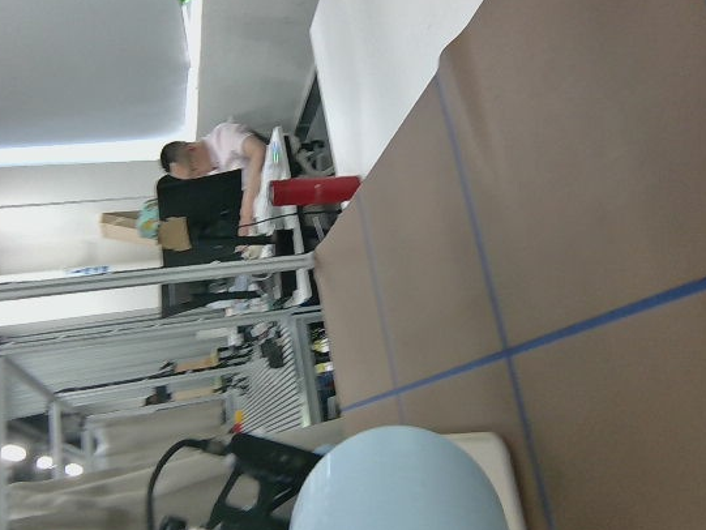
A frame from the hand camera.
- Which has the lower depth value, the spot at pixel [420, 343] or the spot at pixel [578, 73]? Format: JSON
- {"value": "spot at pixel [578, 73]"}
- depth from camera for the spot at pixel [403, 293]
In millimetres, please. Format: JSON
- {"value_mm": 950}
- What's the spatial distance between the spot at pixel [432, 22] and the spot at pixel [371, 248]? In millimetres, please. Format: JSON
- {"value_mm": 401}
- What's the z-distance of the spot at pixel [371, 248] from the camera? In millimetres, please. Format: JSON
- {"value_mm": 1057}
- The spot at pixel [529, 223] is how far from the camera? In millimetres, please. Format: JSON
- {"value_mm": 647}
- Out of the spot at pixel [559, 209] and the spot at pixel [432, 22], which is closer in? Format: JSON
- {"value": "spot at pixel [559, 209]"}
